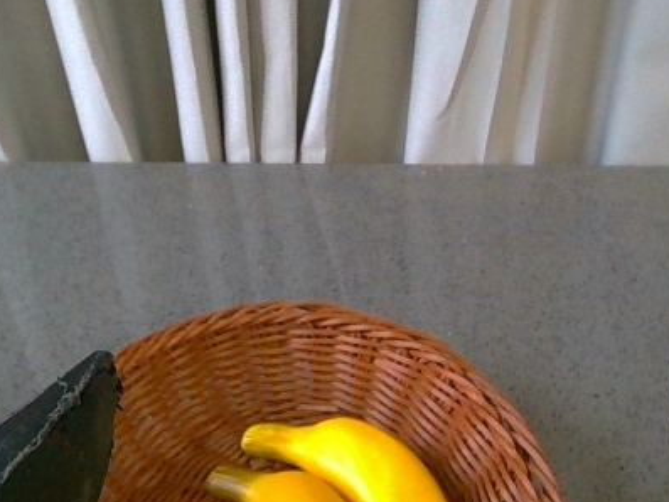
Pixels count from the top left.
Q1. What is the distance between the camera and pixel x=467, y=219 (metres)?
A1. 0.56

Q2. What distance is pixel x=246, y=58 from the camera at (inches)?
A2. 23

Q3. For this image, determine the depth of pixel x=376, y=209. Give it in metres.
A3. 0.57

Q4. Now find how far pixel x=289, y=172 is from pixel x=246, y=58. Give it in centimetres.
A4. 11

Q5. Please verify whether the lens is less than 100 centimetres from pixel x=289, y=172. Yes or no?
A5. yes

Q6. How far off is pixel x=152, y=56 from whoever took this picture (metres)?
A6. 0.62

